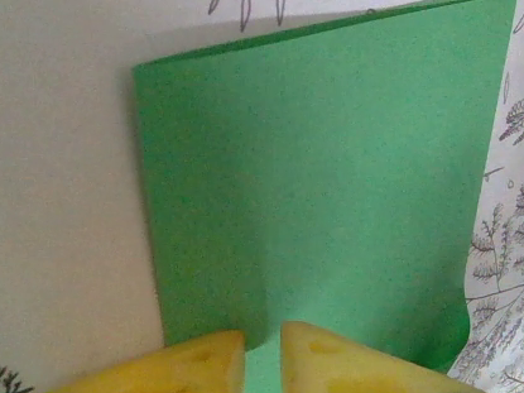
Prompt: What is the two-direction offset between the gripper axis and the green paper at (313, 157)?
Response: 1.0 cm right, then 3.5 cm up

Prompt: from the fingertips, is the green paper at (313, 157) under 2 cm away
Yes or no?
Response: no

